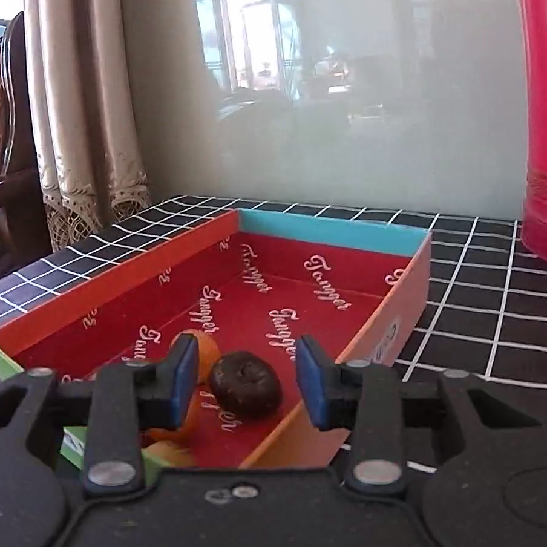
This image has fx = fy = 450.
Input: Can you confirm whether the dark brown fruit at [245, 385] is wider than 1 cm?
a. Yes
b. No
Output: a. Yes
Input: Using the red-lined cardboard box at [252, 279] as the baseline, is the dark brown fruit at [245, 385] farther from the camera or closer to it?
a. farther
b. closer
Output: b. closer
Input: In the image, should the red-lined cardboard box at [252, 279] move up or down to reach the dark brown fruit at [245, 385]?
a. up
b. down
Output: b. down
